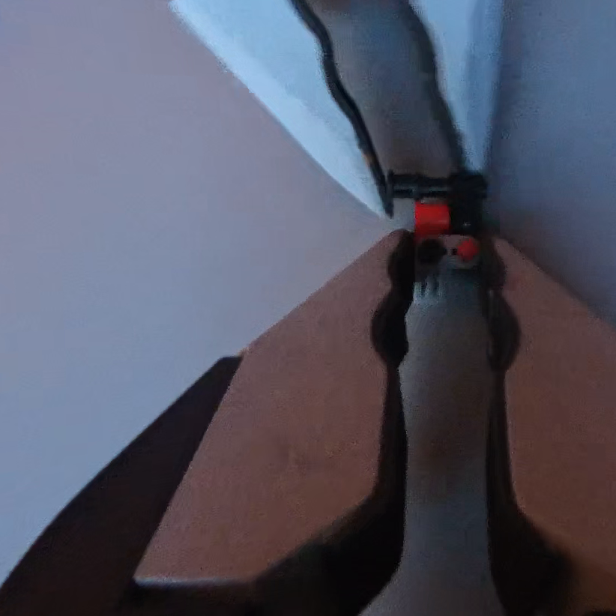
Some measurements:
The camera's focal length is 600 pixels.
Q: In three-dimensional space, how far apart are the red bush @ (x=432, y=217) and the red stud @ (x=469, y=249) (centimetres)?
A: Roughly 1.1 cm.
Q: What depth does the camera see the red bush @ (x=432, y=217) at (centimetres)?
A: Roughly 13.6 cm.
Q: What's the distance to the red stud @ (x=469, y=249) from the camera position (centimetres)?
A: Roughly 13.2 cm.
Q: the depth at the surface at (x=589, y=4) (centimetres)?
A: Roughly 15.2 cm.
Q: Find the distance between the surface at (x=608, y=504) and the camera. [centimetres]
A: Roughly 6.6 cm.
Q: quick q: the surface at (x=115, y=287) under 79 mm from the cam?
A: No.
